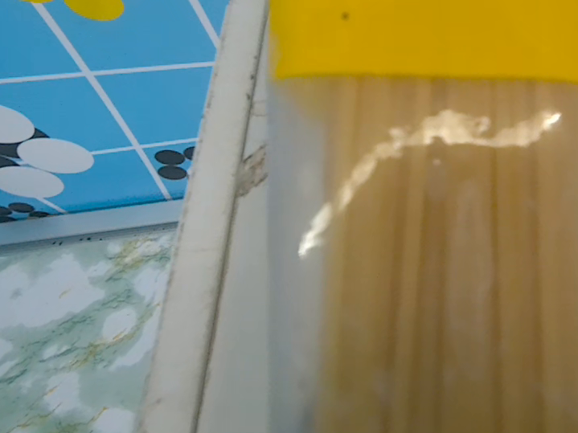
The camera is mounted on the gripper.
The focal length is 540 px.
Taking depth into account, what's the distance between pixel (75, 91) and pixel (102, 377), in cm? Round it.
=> Looks like 22 cm.
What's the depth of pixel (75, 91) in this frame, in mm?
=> Somewhere near 452 mm.
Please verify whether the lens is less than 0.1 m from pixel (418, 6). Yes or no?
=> Yes
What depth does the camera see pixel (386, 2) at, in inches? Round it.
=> I'd estimate 2 in.
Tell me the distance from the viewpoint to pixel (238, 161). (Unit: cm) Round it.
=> 14 cm from the camera.
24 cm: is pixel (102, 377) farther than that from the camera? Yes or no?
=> Yes
